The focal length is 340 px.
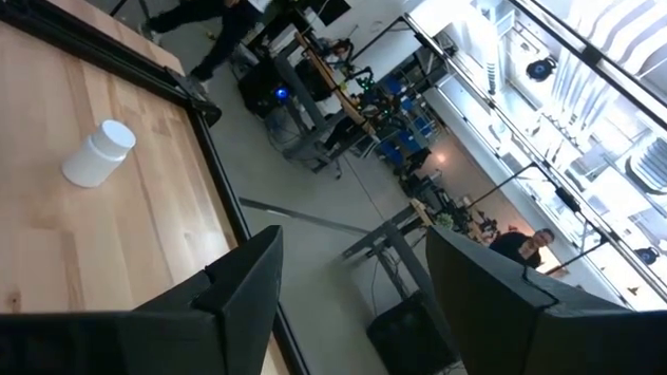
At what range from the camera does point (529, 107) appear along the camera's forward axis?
443.2cm

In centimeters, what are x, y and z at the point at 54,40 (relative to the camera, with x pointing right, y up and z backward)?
(-37.1, 19.5, -44.6)

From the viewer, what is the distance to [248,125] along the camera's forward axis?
320.0cm

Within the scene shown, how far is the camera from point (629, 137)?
3459 millimetres

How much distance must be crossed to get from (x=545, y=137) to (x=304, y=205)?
3263 mm

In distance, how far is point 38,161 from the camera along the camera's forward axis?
1.097 feet

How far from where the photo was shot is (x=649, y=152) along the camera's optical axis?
3.253m

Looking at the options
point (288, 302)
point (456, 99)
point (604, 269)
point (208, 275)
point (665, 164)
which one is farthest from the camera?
point (456, 99)

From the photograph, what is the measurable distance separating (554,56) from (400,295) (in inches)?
127.66

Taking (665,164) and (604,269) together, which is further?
(604,269)

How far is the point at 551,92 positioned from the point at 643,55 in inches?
60.11

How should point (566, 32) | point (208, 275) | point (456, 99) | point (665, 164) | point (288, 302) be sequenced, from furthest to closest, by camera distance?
point (456, 99) → point (665, 164) → point (566, 32) → point (288, 302) → point (208, 275)

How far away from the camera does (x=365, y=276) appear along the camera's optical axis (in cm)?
333.1

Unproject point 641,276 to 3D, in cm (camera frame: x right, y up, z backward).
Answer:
(327.8, -94.5, -366.1)

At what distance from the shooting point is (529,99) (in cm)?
441.1

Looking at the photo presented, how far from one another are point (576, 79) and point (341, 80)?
2440mm

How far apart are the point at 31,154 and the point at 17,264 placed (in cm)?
12.3

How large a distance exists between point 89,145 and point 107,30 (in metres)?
0.354

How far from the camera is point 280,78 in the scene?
337.5 cm

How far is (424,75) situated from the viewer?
4.638 m

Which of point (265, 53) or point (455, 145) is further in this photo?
point (455, 145)

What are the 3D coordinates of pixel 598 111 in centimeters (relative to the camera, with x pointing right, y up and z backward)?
(273.3, 78.2, -351.6)

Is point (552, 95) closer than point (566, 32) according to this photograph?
No
